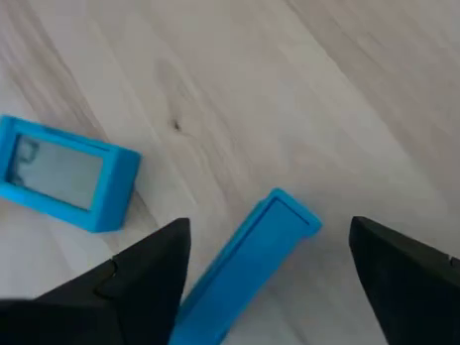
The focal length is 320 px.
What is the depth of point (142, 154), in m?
0.137
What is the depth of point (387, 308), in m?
0.085
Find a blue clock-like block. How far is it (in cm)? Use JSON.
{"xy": [58, 178], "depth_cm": 13.5}
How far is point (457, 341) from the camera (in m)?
0.061
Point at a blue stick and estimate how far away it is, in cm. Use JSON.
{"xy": [246, 263], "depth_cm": 8.9}
